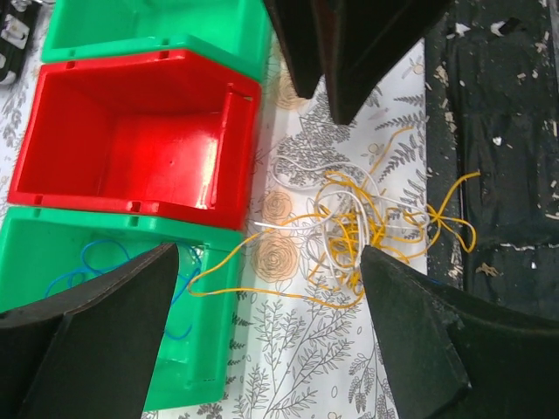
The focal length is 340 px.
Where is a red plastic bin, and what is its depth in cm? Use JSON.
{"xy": [146, 134], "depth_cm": 33.2}
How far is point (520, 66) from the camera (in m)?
0.250
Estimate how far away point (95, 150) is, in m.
0.326
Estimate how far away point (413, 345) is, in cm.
9.4
